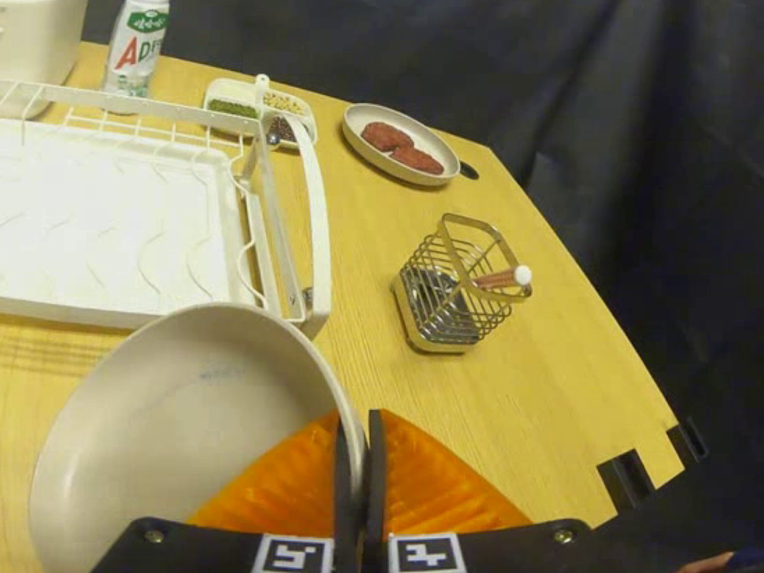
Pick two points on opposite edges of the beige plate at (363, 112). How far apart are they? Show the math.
True size ≈ 20.6 cm
Edges: (343, 117), (456, 173)
Apparent size = sqrt((456 - 343)^2 + (173 - 117)^2) = 126 px
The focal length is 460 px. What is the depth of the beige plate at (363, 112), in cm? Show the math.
Depth = focal length * true size / apparent size = 460 * 20.6 / 126 = 75.2 cm
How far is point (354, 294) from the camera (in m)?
0.419
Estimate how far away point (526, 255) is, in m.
0.625
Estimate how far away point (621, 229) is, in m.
1.031
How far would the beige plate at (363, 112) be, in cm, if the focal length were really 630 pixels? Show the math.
Depth = focal length * true size / apparent size = 630 * 20.6 / 126 = 103.0 cm
